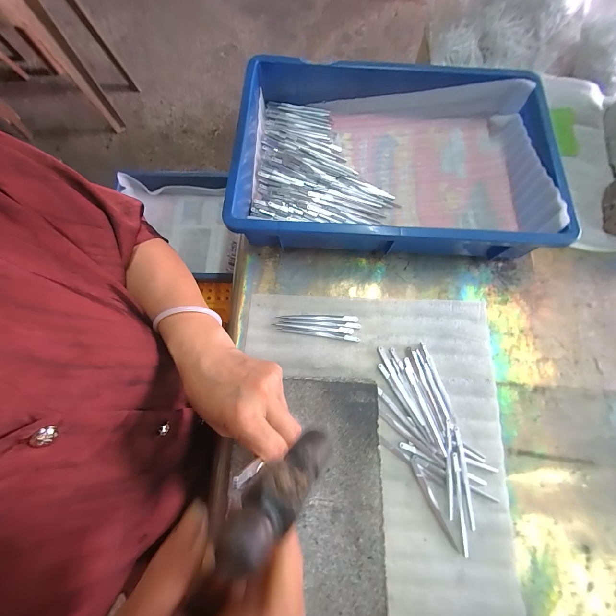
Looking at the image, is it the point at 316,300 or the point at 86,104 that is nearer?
the point at 316,300

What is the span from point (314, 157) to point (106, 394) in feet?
1.33

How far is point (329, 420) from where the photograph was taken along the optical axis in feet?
0.93

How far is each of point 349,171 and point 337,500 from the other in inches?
17.08

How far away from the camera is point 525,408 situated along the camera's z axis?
34.1 centimetres

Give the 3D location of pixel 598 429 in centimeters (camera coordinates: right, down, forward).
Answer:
(35.7, 14.9, 33.6)

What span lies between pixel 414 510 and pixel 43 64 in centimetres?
211.0

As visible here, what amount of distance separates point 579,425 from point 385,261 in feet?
1.02

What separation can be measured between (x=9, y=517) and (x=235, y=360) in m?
0.15

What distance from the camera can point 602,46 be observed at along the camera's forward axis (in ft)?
2.12

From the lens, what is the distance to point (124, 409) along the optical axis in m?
0.21

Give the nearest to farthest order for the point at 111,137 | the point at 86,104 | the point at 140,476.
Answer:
the point at 140,476
the point at 111,137
the point at 86,104

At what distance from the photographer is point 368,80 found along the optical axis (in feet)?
1.36

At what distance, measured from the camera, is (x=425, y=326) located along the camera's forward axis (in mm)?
368

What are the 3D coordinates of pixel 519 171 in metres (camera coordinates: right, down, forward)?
(0.319, -0.207, 0.412)

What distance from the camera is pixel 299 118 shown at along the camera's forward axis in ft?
1.48

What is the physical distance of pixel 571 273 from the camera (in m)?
0.40

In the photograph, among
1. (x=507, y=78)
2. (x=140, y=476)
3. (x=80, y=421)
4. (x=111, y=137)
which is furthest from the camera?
(x=111, y=137)

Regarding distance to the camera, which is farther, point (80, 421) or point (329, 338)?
point (329, 338)

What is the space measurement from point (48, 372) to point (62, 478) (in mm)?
71

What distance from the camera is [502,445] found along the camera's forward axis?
33.0 centimetres

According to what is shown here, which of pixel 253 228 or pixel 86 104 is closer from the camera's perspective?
pixel 253 228

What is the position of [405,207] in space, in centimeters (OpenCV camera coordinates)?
(14.8, -15.3, 41.6)
